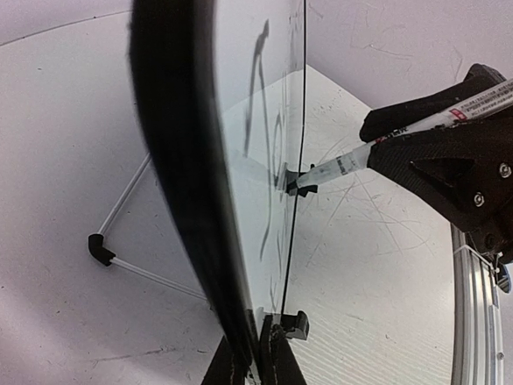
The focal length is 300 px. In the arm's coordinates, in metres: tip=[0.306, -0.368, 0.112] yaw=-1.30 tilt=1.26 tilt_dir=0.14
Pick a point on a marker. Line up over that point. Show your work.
Marker: at (486, 102)
Spot straight below the gripper: (191, 374)
Gap right in the picture ≈ 0.069 m
Gap up in the picture ≈ 0.066 m
Picture right, in the arm's axes = (cos(yaw), sin(yaw)) = (cos(-1.30), sin(-1.30)) = (0.267, -0.964)
Picture up, in the arm's axes = (-sin(yaw), cos(yaw)) = (0.964, 0.267)
Move = gap right × picture right + gap up × picture up = 0.069 × (0.267, -0.964) + 0.066 × (0.964, 0.267) = (0.082, -0.049) m
Goal = tip + move = (0.306, -0.368) + (0.082, -0.049) = (0.388, -0.417) m
Distance to move = √(0.082² + (-0.049)²) = 0.096 m
Lined up already (within 0.02 m)? 0.096 ≥ 0.02, so no
